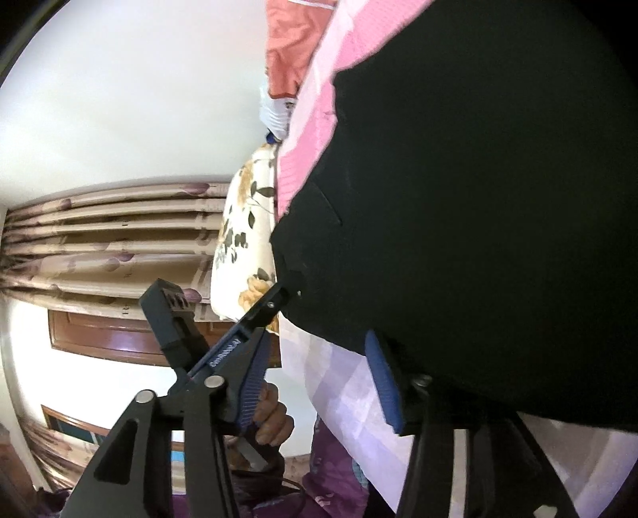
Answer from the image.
sensor-to-pants located at (x=479, y=199) distance: 8.1 cm.
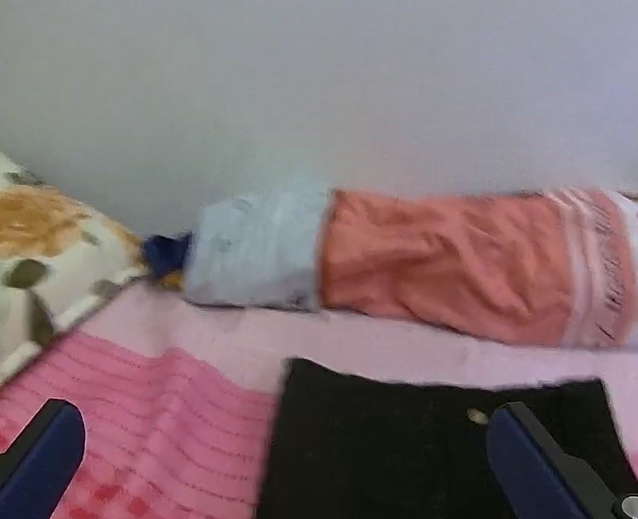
sensor-to-pants located at (x=399, y=515) distance: 26.4 cm.
